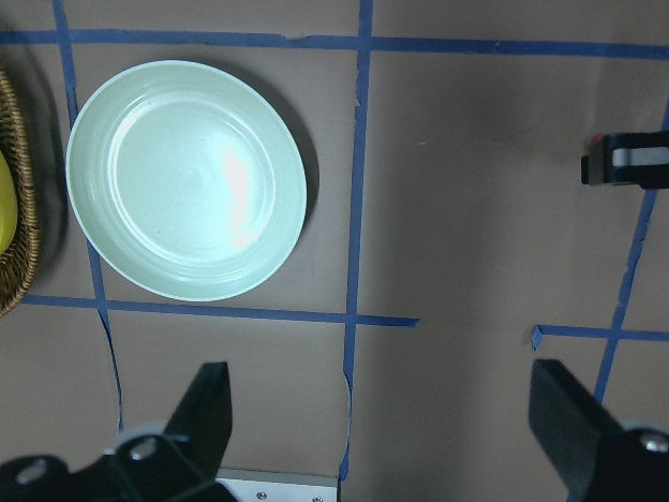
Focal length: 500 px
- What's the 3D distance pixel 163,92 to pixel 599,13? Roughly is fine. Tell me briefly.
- Straight-line distance, pixel 163,92 to pixel 599,13: 33 cm.
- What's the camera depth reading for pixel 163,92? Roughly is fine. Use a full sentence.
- The z-distance from the camera to pixel 163,92 is 39 cm.
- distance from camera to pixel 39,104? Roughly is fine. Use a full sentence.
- The estimated depth of pixel 39,104 from the camera is 42 cm.
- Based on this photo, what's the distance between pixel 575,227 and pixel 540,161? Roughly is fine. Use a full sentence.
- From pixel 575,227 to pixel 540,161 it is 7 cm.
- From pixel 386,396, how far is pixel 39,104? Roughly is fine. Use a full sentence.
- Going straight from pixel 386,396 to pixel 39,104 covers 40 cm.
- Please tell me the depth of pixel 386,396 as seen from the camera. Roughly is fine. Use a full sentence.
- The camera is separated from pixel 386,396 by 49 cm.
